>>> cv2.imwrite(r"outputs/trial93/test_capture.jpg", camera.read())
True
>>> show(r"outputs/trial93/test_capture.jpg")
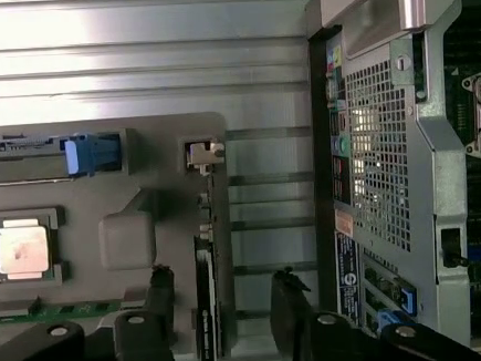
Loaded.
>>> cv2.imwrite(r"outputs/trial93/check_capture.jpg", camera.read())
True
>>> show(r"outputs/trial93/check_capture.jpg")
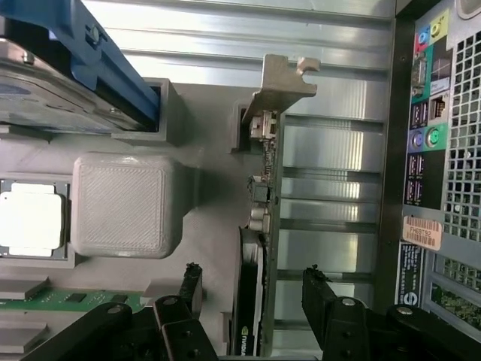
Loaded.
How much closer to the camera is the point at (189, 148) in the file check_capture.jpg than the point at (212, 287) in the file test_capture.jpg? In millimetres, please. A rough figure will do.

88

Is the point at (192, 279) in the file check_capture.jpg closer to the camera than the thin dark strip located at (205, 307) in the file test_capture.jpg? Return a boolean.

True

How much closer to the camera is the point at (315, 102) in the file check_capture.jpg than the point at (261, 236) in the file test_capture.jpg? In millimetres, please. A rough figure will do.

165

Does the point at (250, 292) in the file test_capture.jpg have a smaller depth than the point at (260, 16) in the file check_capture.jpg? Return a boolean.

False

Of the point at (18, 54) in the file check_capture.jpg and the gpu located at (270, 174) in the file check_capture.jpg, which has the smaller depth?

point at (18, 54) in the file check_capture.jpg

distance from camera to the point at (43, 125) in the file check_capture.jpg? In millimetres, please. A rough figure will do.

177

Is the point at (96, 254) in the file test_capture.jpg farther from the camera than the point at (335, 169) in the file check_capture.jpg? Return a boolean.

True

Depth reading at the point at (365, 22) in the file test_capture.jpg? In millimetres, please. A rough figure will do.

319

